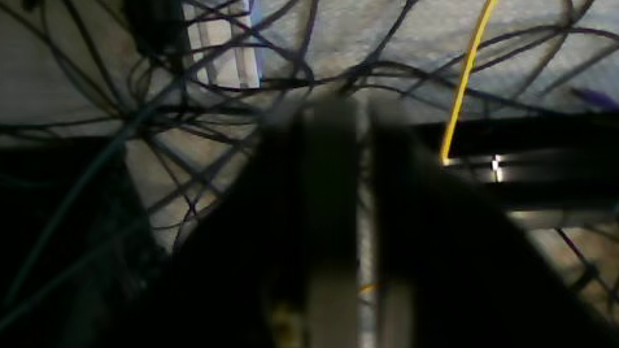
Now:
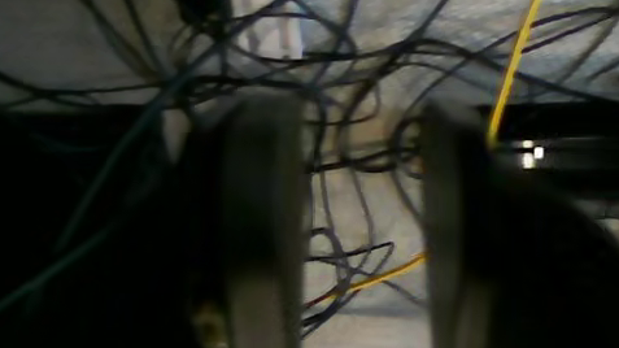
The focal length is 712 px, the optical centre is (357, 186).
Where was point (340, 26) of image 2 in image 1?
[296, 53]
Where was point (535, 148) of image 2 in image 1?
[493, 162]
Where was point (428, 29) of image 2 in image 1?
[383, 51]
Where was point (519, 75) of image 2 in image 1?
[472, 93]
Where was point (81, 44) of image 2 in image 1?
[40, 79]
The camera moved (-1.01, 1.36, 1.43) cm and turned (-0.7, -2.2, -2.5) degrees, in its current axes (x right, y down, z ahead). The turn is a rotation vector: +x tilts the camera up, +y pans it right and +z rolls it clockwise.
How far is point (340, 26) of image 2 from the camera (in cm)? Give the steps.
Same point in image 1: (296, 53)
Lens distortion: small
Without the rotation = (296, 53) rotated by (0.7, 2.2, 2.5) degrees = (329, 42)
Parallax in y = 42 − 26 = 16 px
Pixels from centre = 42 − 186 = -144 px
Depth = (focal length × move down − pixels from centre × move ahead) / parallax = (712 × 1.36 − (-144) × 1.43) / 16 = (968.32 − (-205.92)) / 16 = 1174.24 / 16 = 73.4 cm
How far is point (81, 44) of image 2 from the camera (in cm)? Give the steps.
Same point in image 1: (40, 79)
Lens distortion: small
Without the rotation = (40, 79) rotated by (0.7, 2.2, 2.5) degrees = (77, 59)
Parallax in y = 59 − 44 = 15 px
Pixels from centre = 59 − 186 = -127 px
Depth = (focal length × move down − pixels from centre × move ahead) / parallax = (712 × 1.36 − (-127) × 1.43) / 15 = (968.32 − (-181.61)) / 15 = 1149.93 / 15 = 76.7 cm
